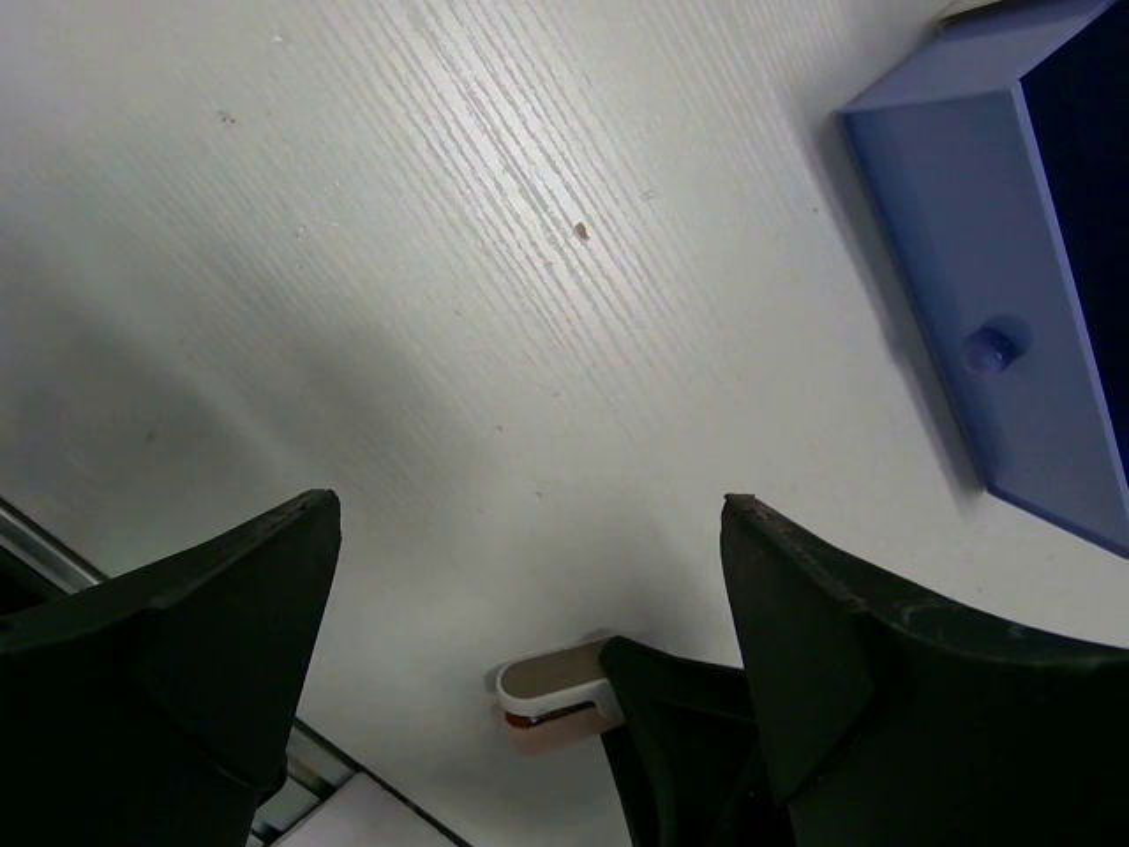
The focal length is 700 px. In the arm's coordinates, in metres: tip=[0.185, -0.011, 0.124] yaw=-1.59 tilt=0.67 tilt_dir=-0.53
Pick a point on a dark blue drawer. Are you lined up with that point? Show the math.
Dark blue drawer: pixel (990, 145)
Where the gripper would land if lowered vertically: (424, 384)
Offset right in the image ≈ 0.174 m
Offset up in the image ≈ 0.082 m
Image right, in the arm's axes = (cos(yaw), sin(yaw)) = (cos(-1.59), sin(-1.59)) = (-0.019, -1.000)
Image up, in the arm's axes = (-sin(yaw), cos(yaw)) = (1.000, -0.019)
Move = offset right × image right + offset up × image up = 0.174 × (-0.019, -1.000) + 0.082 × (1.000, -0.019) = (0.079, -0.176) m
Target = tip + move = (0.185, -0.011) + (0.079, -0.176) = (0.264, -0.187) m
Length of the move = √(0.079² + (-0.176)²) = 0.193 m
Lined up (within 0.02 m)? 0.193 ≥ 0.02, so no
